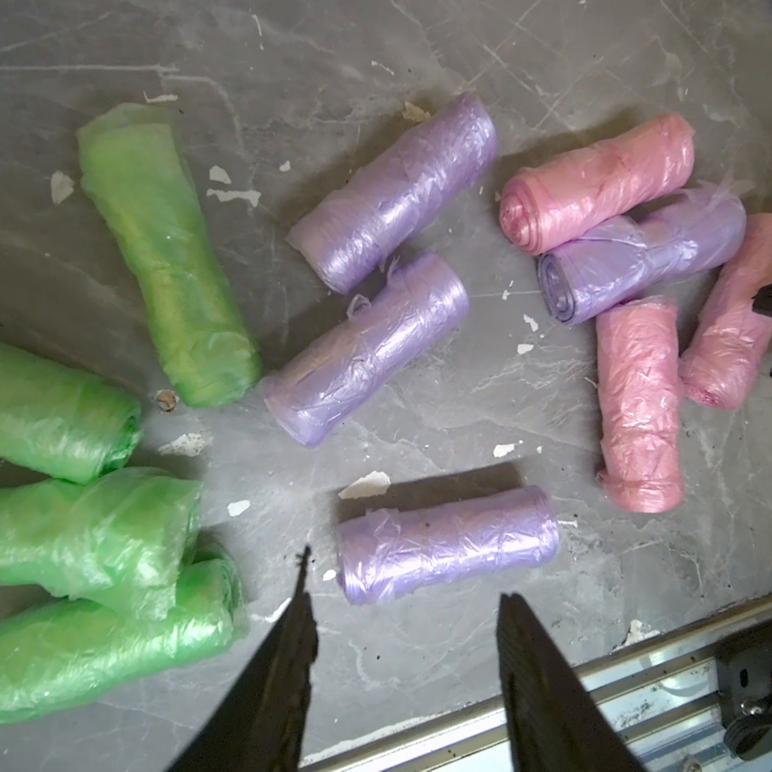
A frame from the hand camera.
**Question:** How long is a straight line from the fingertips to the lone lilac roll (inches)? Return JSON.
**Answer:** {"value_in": 4.3}

